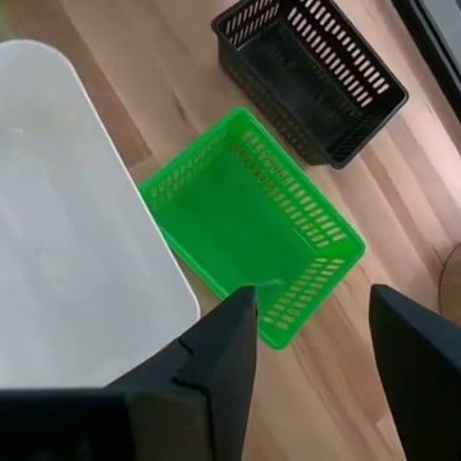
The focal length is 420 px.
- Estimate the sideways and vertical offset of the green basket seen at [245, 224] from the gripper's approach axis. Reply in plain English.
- The sideways and vertical offset from the gripper's axis to the green basket seen at [245, 224] is 3.9 centimetres to the left and 6.6 centimetres down.
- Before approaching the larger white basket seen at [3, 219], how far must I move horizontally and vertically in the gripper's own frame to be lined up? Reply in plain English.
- To line the gripper up with the larger white basket seen at [3, 219] in its own frame, it should move 21.1 centimetres to the left and 4.1 centimetres down.
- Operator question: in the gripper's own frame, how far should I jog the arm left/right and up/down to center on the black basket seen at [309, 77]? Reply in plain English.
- The in-plane displacement from the gripper axis to the black basket seen at [309, 77] amounts to 2.0 centimetres to the right and 5.5 centimetres up.
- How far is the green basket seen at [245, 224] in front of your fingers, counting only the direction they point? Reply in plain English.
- The gripper's remaining advance to be level with the green basket seen at [245, 224] is 24.6 centimetres.
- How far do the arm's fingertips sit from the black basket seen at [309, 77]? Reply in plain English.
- The straight-line distance between the gripper tips and the black basket seen at [309, 77] is 34.6 centimetres.
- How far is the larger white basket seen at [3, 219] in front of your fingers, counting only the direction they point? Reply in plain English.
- Only counting the approach direction, the larger white basket seen at [3, 219] is forward of the fingertip plane by 18.7 centimetres.
